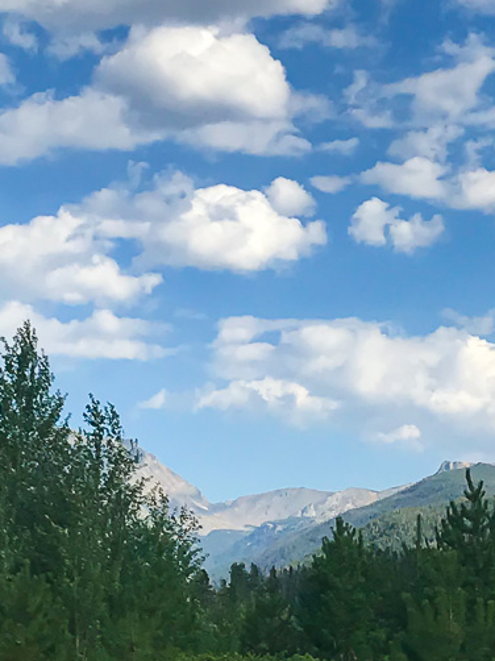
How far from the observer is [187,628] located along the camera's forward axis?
58.8 ft

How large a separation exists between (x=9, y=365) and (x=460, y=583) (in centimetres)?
1370

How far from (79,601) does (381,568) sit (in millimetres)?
9776

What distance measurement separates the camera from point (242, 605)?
32.0m

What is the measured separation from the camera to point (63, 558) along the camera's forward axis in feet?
67.4

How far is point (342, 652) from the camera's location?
68.0ft

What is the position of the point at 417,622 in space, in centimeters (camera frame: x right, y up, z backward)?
(146, -249, -1113)

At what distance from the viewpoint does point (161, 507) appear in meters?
23.1

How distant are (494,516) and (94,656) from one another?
9.46m

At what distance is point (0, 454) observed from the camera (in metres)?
24.2

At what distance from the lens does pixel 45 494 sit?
2375 centimetres

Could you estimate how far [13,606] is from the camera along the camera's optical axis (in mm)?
7693

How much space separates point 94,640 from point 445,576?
458 centimetres

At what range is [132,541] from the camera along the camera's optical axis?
23231mm

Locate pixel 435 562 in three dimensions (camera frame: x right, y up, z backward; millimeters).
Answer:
(1773, -2193, -12359)

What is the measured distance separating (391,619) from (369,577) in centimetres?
230

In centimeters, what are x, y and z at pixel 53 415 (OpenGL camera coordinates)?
(-372, -164, -2549)
